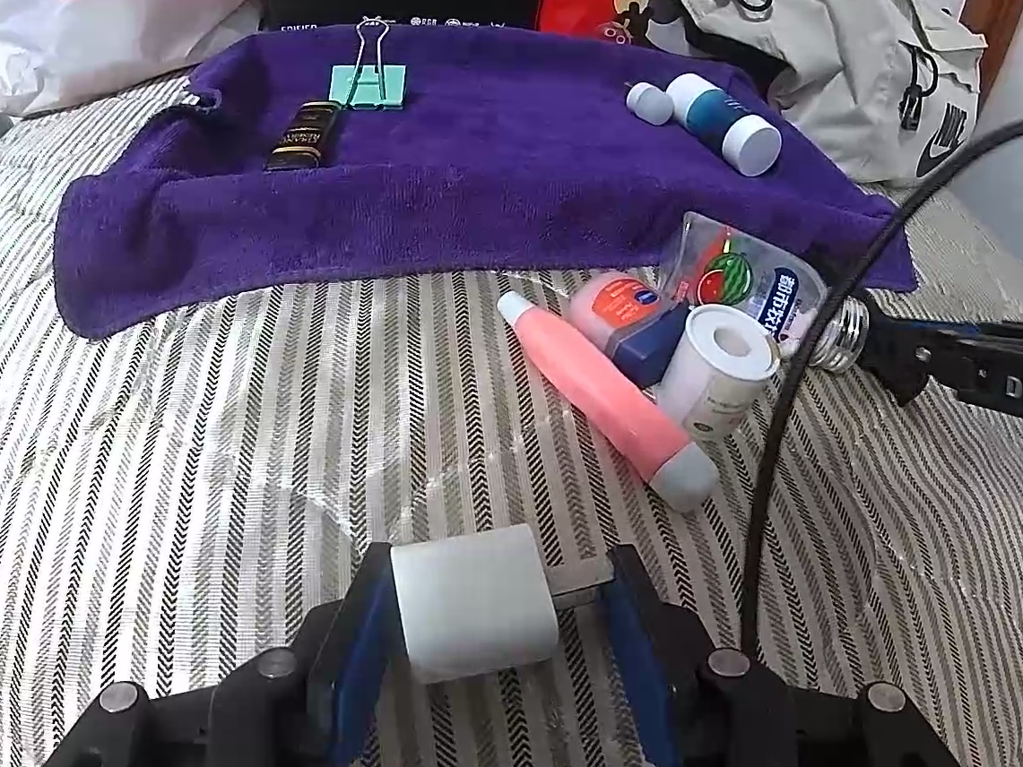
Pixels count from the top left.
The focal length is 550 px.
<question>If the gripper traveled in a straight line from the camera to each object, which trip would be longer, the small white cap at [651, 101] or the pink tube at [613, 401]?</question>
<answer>the small white cap</answer>
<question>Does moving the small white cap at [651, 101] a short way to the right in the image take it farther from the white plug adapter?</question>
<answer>yes</answer>
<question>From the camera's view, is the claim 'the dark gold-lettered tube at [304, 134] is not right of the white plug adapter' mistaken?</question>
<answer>no</answer>
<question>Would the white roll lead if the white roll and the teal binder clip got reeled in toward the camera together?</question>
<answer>yes</answer>
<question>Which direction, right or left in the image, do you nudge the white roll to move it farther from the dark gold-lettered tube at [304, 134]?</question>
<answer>right</answer>
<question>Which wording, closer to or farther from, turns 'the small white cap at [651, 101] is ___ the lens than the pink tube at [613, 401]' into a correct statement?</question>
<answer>farther from</answer>
